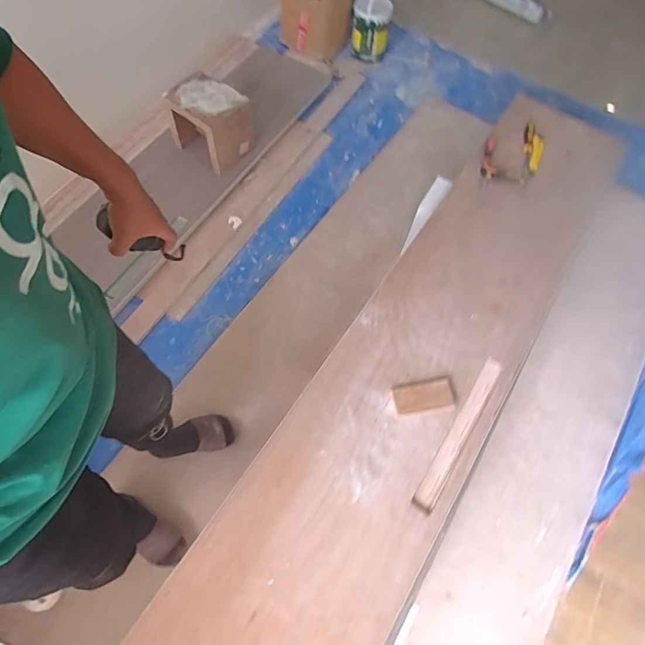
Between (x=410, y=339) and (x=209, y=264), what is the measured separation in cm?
83.3

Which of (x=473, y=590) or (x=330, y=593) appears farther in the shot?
(x=473, y=590)

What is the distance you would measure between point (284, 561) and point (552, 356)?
1043mm

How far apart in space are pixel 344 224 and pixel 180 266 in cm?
62.9

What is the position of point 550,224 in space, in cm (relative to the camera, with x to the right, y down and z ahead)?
(65.2, -28.0, 117.7)

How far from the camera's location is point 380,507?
2.851 ft

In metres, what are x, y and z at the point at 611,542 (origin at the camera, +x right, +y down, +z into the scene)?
(0.819, 0.622, 1.166)

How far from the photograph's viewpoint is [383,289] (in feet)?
3.561

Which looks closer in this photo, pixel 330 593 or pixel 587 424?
pixel 330 593

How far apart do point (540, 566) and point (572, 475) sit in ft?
0.915

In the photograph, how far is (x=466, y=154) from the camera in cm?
165.4

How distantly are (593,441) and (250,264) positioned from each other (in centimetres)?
126.1

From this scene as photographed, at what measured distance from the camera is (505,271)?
1129 millimetres

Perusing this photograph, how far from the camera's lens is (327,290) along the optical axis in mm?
1448

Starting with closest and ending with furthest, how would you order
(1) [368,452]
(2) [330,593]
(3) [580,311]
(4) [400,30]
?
1. (2) [330,593]
2. (1) [368,452]
3. (3) [580,311]
4. (4) [400,30]

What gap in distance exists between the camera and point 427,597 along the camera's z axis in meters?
1.072

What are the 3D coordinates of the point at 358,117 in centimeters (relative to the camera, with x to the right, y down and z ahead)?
(16.0, -91.0, 183.2)

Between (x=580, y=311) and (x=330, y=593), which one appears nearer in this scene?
(x=330, y=593)

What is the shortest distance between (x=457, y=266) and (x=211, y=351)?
0.796 m

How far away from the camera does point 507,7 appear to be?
2.145 meters

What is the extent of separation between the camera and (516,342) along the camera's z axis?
1021 millimetres

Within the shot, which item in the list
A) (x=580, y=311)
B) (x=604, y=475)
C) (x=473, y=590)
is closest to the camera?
(x=473, y=590)

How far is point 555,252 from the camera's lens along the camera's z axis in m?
1.125
